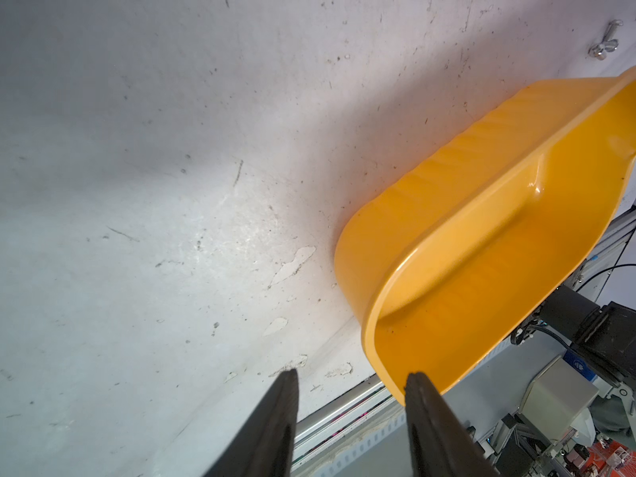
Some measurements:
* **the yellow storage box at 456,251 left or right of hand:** Right.
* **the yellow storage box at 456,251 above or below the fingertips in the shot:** Above.
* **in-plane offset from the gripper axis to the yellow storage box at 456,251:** 9.5 centimeters to the right, then 3.9 centimeters down.
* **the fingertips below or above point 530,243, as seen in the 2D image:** Below.
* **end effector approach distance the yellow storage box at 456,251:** 15.8 centimeters.
